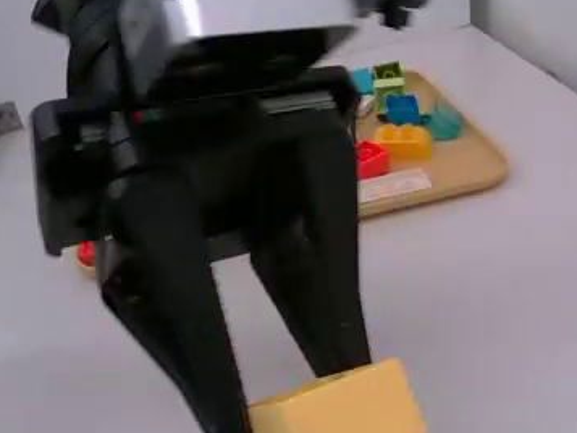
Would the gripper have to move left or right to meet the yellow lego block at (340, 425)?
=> right
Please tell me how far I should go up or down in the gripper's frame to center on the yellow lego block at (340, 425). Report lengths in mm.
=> down by 38
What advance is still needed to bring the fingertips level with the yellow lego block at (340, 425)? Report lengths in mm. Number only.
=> 30
